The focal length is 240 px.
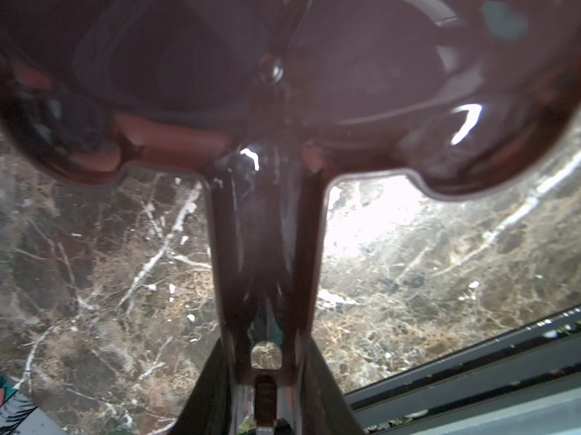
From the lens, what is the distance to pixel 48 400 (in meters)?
0.30

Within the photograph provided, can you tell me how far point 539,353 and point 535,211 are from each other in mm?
100

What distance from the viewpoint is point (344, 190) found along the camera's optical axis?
0.16 metres

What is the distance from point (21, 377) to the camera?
29.2cm

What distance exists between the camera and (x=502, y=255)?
16.5 centimetres

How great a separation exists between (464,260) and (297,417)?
15.2cm

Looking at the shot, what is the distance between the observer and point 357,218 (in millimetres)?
166

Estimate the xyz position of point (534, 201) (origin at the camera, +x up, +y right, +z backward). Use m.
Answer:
(0.009, 0.135, -0.152)

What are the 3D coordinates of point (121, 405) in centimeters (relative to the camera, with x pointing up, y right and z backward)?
(-21.1, -20.3, -27.9)

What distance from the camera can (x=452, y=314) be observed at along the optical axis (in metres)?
0.18

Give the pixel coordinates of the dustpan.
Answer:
[188,74]

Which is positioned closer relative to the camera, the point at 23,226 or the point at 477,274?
the point at 477,274

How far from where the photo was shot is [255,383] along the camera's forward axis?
2.83 inches

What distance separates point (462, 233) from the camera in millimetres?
162

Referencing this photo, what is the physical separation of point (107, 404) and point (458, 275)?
1.292 feet

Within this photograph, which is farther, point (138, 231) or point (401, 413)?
point (401, 413)

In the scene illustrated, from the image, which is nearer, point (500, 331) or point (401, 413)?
point (500, 331)

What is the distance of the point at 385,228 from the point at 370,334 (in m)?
0.08
